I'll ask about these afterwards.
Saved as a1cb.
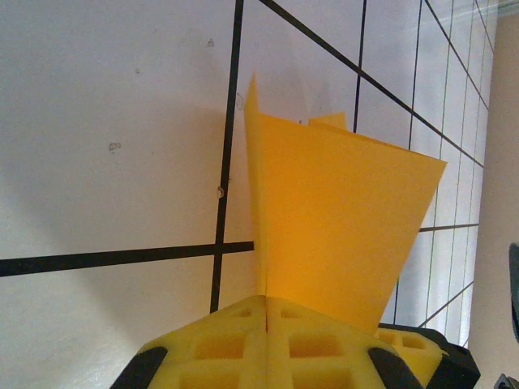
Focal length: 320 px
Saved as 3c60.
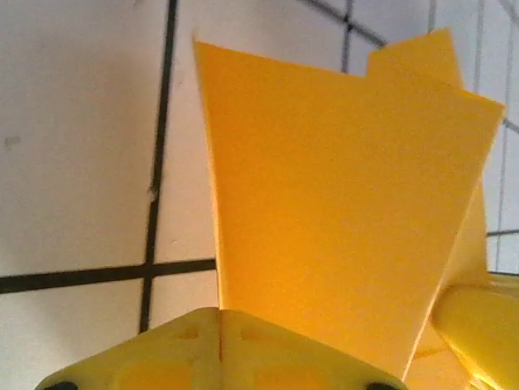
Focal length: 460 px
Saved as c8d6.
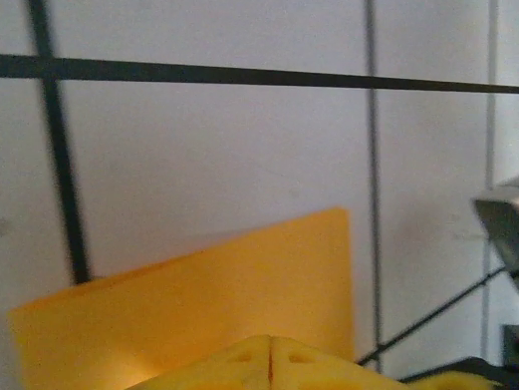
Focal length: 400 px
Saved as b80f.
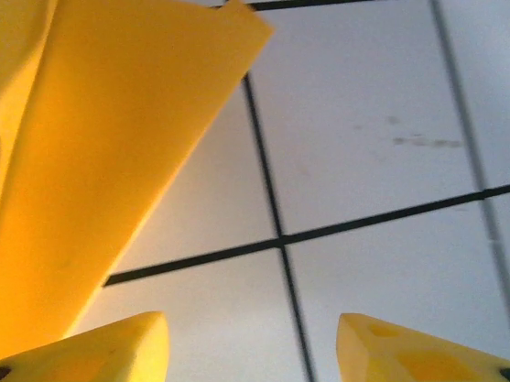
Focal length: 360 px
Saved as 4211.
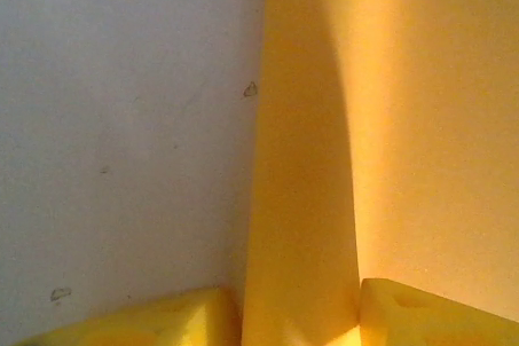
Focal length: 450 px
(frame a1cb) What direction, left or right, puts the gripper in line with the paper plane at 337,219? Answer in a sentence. Relative to the gripper, the paper plane at 337,219 is on the right.
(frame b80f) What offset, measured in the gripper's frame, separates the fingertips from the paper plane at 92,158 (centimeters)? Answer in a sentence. The TCP reaches the paper plane at 92,158 after a tool-frame translation of 5.7 cm to the left, 2.7 cm up and 5.3 cm forward.
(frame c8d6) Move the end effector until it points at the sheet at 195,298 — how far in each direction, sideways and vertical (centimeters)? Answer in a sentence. To line the gripper up with the sheet at 195,298, it should move 1.8 cm to the left and 1.0 cm up.
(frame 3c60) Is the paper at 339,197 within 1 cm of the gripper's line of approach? No.
